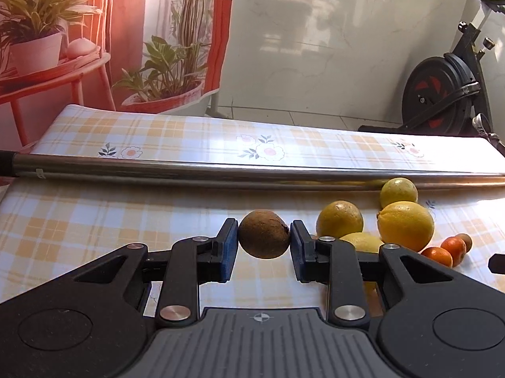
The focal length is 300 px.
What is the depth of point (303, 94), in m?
1.497
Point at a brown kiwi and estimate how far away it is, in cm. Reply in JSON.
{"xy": [264, 233], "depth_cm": 13.8}
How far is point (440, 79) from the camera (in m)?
1.169
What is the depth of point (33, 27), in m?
0.476
